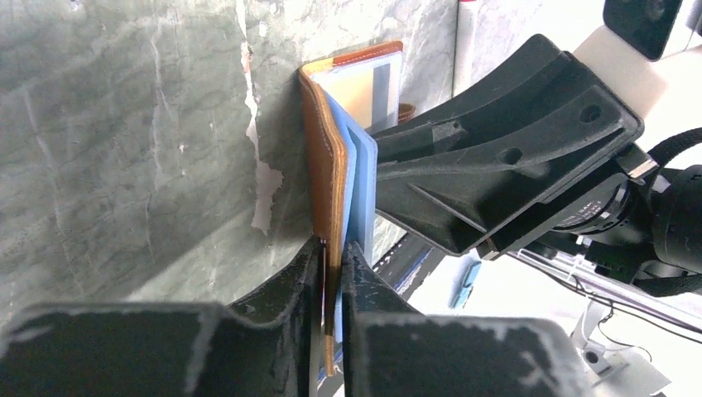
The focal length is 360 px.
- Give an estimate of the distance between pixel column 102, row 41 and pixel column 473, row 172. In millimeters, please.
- Approximately 139 millimeters.
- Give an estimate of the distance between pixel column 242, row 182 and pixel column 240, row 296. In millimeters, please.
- Approximately 62 millimeters.
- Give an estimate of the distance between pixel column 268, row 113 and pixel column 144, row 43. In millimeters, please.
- Approximately 54 millimeters.
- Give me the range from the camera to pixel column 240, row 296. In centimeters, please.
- Approximately 17.7 centimeters.
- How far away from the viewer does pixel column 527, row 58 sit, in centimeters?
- Approximately 17.1 centimeters.
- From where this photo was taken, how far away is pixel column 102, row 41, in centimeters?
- Approximately 9.2 centimeters.
